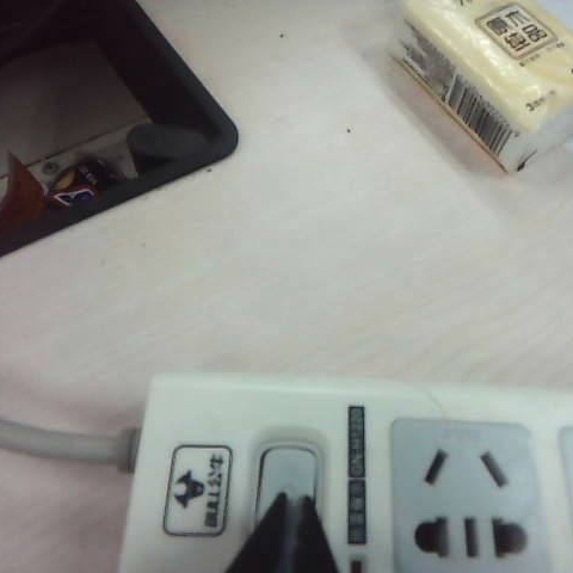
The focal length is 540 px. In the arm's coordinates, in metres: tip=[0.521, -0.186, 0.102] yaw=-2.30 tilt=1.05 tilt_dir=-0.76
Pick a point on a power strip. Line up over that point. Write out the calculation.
Power strip: at (427, 478)
Going straight down, the gripper lands at: (296, 542)
Error right in the picture ~ 0.029 m
Error up in the picture ~ 0.011 m
Picture right, in the arm's axes = (cos(yaw), sin(yaw)) = (cos(-2.30), sin(-2.30)) = (-0.666, -0.746)
Picture up, in the arm's axes = (-sin(yaw), cos(yaw)) = (0.746, -0.666)
Move = error right * picture right + error up * picture up = 0.029 * (-0.666, -0.746) + 0.011 * (0.746, -0.666) = (-0.011, -0.029) m
New position = tip + move = (0.521, -0.186) + (-0.011, -0.029) = (0.510, -0.215) m
Length of the move = sqrt((-0.011)**2 + (-0.029)**2) = 0.031 m
Lined up to begin with (within 0.02 m)? 0.031 >= 0.02, so no
